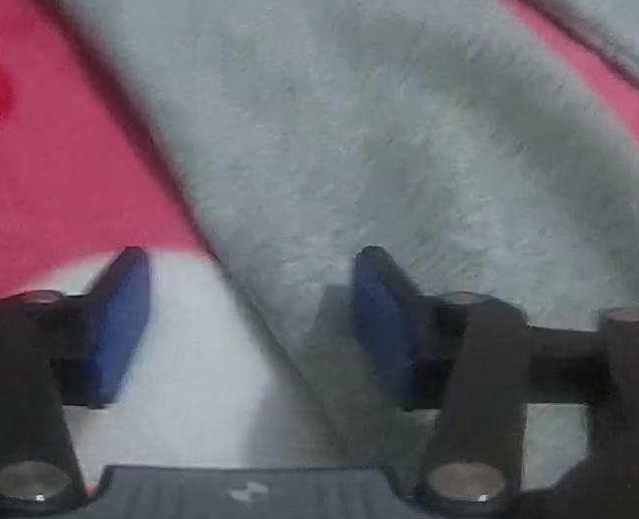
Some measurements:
Point (480, 343) sits 0.088 m from the camera.
The distance of point (277, 246) from point (423, 312) is about 0.063 m.
Of the two, point (11, 211) and point (48, 24), the one nearest the camera is point (11, 211).
Along the camera's viewing axis, point (277, 246) is 0.159 m out.
Point (586, 228) sits 0.171 m from the camera.
Relative to the camera, point (423, 312) sits at a depth of 0.102 m.
